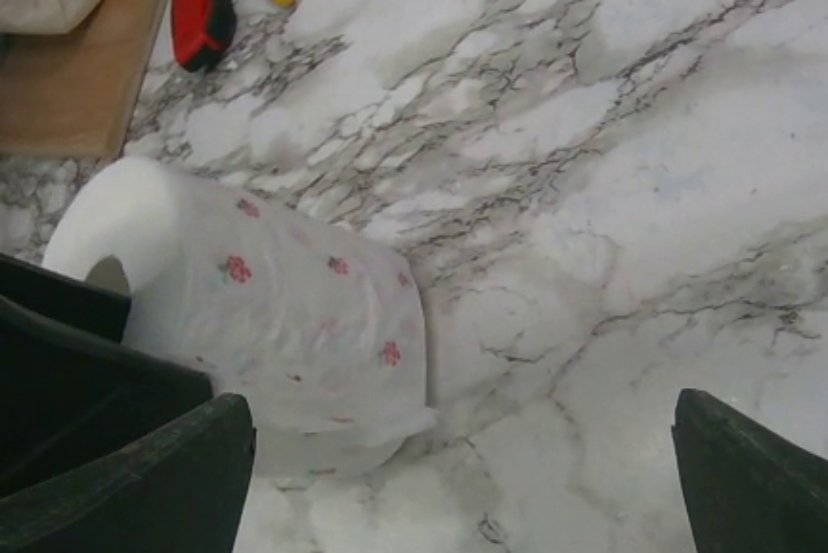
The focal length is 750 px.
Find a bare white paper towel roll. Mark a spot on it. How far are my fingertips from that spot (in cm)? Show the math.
Where the fingertips would meet: pixel (460, 413), depth ≈ 14.9 cm
Bare white paper towel roll: pixel (297, 310), depth ≈ 26.1 cm
Forward = object depth - fingertip depth = 26.1 - 14.9 = 11.2 cm
Right of the fingertips ≈ -6.1 cm
Down from the fingertips ≈ -2.1 cm
Distance = sqrt(forward^2 + right^2 + down^2) = sqrt(11.2^2 + (-6.1)^2 + (-2.1)^2) = 12.9 cm
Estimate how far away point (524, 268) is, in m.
0.315
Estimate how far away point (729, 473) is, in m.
0.115
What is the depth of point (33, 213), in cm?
52.3
